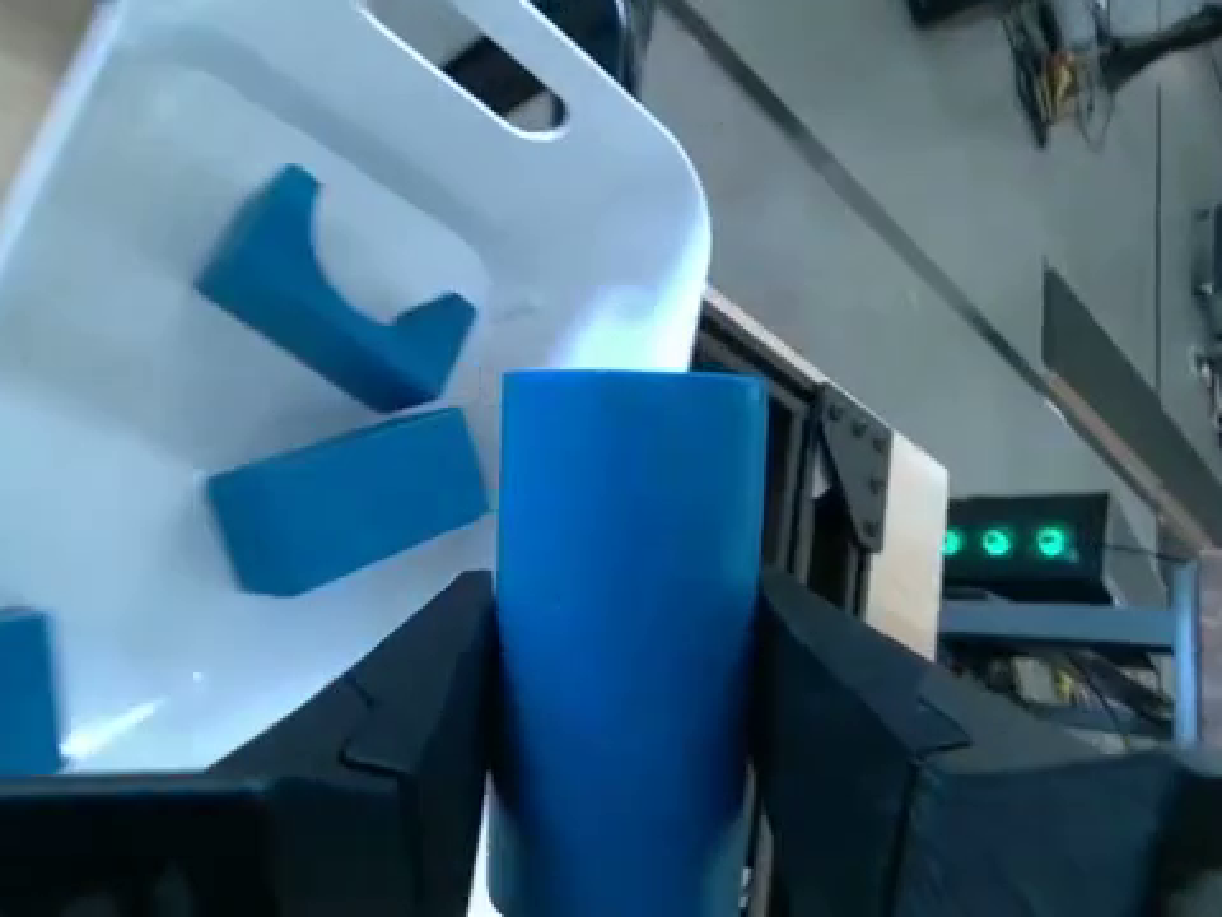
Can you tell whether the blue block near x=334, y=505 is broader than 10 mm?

Yes.

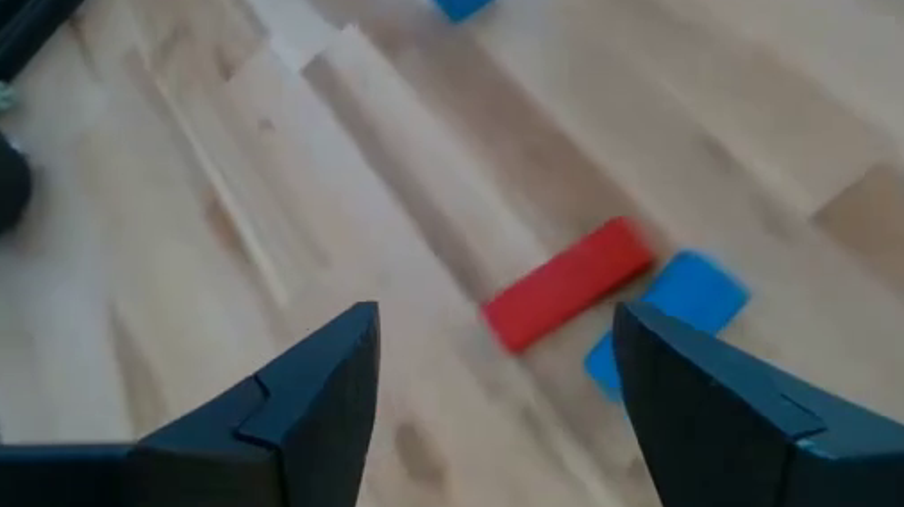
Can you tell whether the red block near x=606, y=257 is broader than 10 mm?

Yes.

